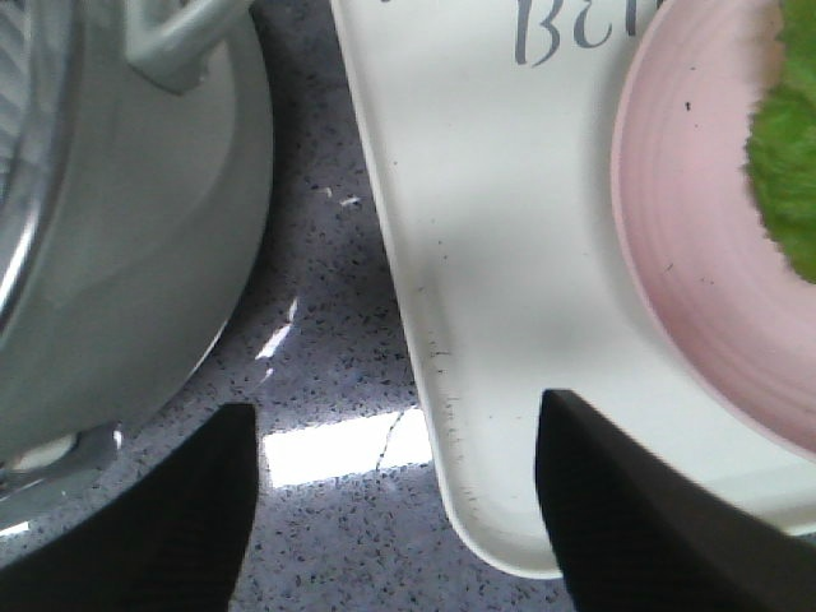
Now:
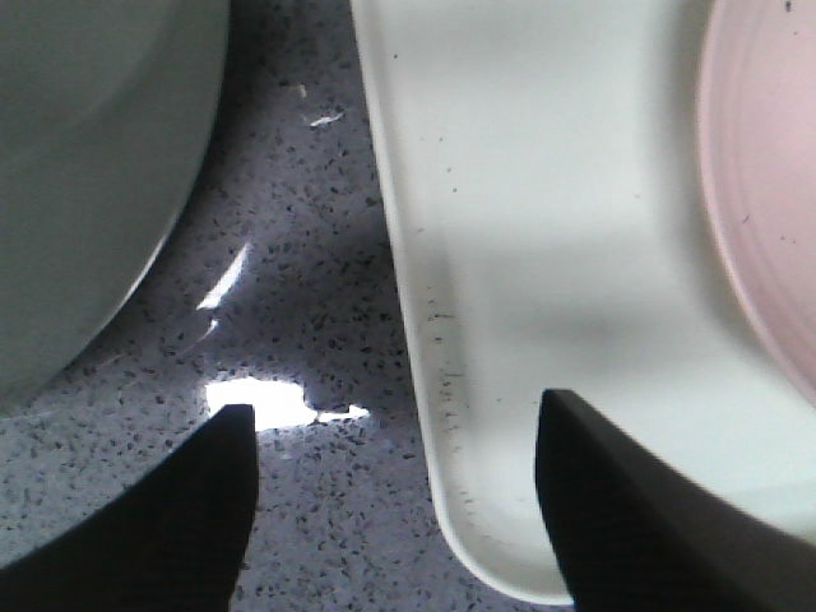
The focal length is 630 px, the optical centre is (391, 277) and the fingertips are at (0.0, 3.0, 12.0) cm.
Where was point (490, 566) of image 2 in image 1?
[492, 551]
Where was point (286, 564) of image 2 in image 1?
[333, 556]
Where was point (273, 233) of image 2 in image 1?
[311, 297]
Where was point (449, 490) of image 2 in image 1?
[455, 490]
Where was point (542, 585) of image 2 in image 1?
[537, 565]
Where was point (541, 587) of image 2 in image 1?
[536, 566]
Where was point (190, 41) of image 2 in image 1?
[248, 164]
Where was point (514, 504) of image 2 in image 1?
[509, 500]
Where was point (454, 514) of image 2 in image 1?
[460, 509]
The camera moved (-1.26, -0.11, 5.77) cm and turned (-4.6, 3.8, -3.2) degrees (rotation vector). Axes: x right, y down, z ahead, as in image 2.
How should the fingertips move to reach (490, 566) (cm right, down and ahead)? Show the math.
Same point in image 1: (492, 551)
Lens distortion: small
Corrected for the turn = (492, 551) rotated by (4.6, -3.8, 3.2) degrees = (434, 495)
Parallax in y = 495 - 566 = -71 px
Pixels from centre = 495 - 277 = 218 px
Depth = (focal length * move down - pixels from centre * move ahead) / parallax = (630 * (-0.11) - 218 * 5.77) / (-71) = (-69.3 - 1257.86) / (-71) = -1327.16 / (-71) = 18.7 cm
Right of the camera = (x - centre x) * depth / focal length = (490 - 391) * 18.7 / 630 = 2.9 cm
Down from the camera = (y - centre y) * depth / focal length = (566 - 277) * 18.7 / 630 = 8.6 cm
Offset = (right, down, depth) - fingertips = (2.9, 8.6, 18.7) - (0.0, 3.0, 12.0) = (2.9, 5.6, 6.7) cm
Is that point where the fingertips would close? no
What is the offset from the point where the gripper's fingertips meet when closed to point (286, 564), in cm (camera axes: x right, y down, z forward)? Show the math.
Same point in image 1: (333, 556)
Lens distortion: small
Corrected for the turn = (333, 556) rotated by (4.6, -3.8, 3.2) degrees = (279, 495)
Parallax in y = 495 - 564 = -69 px
Pixels from centre = 495 - 277 = 218 px
Depth = (focal length * move down - pixels from centre * move ahead) / parallax = (630 * (-0.11) - 218 * 5.77) / (-69) = (-69.3 - 1257.86) / (-69) = -1327.16 / (-69) = 19.2 cm
Right of the camera = (x - centre x) * depth / focal length = (286 - 391) * 19.2 / 630 = -3.2 cm
Down from the camera = (y - centre y) * depth / focal length = (564 - 277) * 19.2 / 630 = 8.7 cm
Offset = (right, down, depth) - fingertips = (-3.2, 8.7, 19.2) - (0.0, 3.0, 12.0) = (-3.2, 5.7, 7.2) cm
Is that point where the fingertips would close? no
